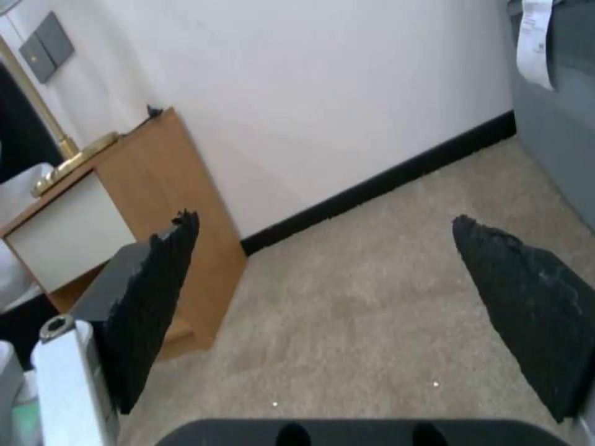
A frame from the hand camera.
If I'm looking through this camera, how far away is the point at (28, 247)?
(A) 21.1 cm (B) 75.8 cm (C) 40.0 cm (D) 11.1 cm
(B) 75.8 cm
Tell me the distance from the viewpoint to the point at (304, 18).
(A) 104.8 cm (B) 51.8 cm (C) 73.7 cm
(C) 73.7 cm
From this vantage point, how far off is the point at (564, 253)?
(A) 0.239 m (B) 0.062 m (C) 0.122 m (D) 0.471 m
(D) 0.471 m
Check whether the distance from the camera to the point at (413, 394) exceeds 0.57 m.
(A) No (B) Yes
(A) No
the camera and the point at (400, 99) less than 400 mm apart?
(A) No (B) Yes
(A) No
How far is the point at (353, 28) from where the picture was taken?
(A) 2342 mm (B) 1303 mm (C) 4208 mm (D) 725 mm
(D) 725 mm
